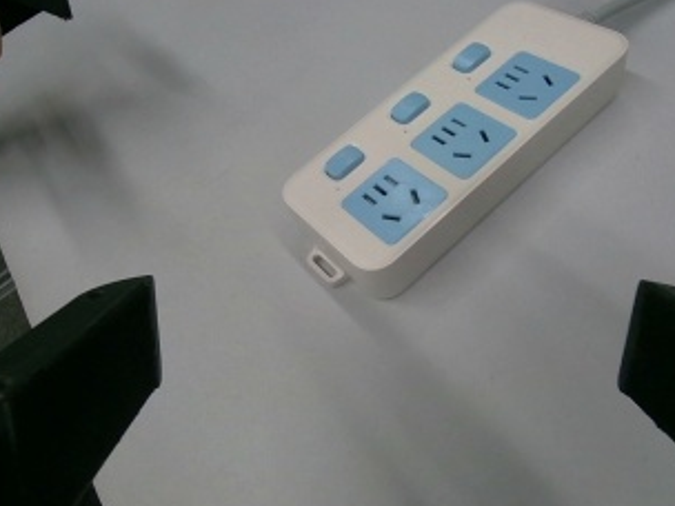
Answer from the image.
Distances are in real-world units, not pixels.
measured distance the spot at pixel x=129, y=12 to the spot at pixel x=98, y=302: 42.6 centimeters
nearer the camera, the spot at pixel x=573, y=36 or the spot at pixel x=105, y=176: the spot at pixel x=573, y=36
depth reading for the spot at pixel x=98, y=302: 8.0 centimeters
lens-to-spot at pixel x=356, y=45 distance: 31.3 centimeters
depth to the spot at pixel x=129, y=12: 41.8 centimeters
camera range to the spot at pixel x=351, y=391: 19.8 centimeters
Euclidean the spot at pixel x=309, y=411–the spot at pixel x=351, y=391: 1.9 centimeters
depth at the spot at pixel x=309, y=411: 19.9 centimeters
